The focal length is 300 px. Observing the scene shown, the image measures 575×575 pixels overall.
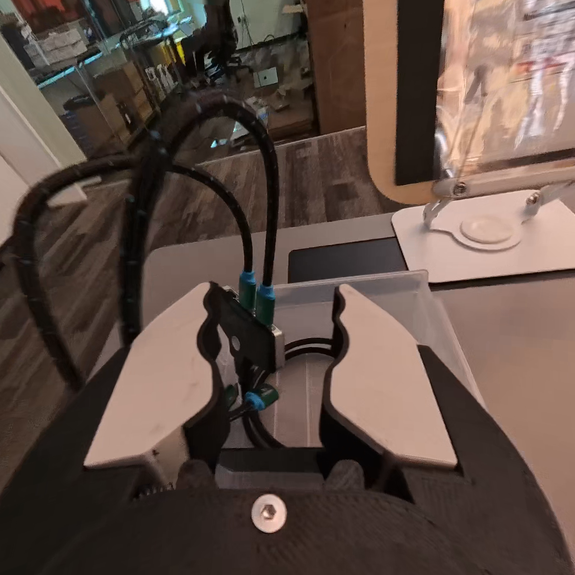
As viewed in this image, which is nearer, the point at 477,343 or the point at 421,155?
the point at 421,155

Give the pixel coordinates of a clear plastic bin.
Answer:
(418, 297)

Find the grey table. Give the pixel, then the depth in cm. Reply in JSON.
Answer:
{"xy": [537, 374], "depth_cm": 29.1}

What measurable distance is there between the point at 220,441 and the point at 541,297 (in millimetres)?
412

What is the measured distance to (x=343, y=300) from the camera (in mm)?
113

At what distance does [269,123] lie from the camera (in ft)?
8.834

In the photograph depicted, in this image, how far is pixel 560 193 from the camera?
1.288 ft

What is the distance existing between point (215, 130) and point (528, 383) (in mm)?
3684

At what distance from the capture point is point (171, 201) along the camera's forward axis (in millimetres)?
2346

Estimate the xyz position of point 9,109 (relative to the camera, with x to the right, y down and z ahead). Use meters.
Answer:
(-2.068, -1.313, 2.234)

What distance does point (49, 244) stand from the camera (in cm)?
228.4

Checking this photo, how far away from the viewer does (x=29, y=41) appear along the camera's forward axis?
243.4cm

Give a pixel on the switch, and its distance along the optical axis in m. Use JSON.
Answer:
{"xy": [250, 330], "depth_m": 0.244}

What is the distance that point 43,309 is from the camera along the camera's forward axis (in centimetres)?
10.2

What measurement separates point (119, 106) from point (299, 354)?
3888mm

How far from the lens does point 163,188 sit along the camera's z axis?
8.388 feet

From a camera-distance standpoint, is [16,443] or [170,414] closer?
[170,414]

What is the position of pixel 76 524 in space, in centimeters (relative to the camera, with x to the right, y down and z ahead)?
(-3.7, 4.1, 4.8)

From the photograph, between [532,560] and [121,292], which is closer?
[532,560]

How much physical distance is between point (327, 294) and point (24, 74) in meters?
3.405
